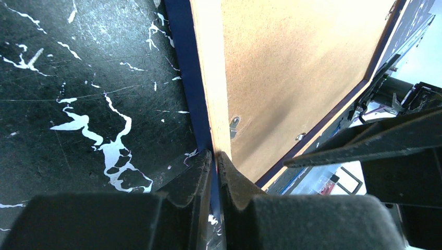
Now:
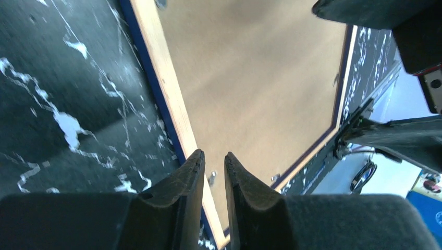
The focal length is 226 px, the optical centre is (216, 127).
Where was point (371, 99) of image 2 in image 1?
[398, 55]
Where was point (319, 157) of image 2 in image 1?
[339, 118]
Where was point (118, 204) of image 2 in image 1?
on the gripper
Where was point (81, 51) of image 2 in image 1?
out of view
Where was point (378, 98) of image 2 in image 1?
[402, 55]
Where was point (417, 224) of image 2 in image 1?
on the gripper
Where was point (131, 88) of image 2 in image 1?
out of view
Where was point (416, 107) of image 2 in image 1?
[437, 71]
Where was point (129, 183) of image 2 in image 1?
[85, 118]
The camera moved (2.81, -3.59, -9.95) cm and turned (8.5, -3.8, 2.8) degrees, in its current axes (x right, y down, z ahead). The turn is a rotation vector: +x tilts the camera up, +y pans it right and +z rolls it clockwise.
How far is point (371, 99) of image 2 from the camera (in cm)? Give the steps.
Match in image 1: (398, 55)
Lens distortion: small
With the camera's turn undone = (398, 55) rotated by (-8.5, 3.8, -2.8) degrees = (413, 78)
Parallax in x = 413 - 371 = 42 px
Pixels from centre = 413 - 216 = 197 px
Depth = (focal length * move right - pixels from centre * move ahead) / parallax = (226 * 2.81 - 197 * (-9.95)) / 42 = (635.06 - (-1960.15)) / 42 = 2595.21 / 42 = 61.8 cm
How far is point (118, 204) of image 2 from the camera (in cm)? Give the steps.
Match in image 1: it moves with the camera, so can't triangulate
Depth by eye ≈ 3.3 cm
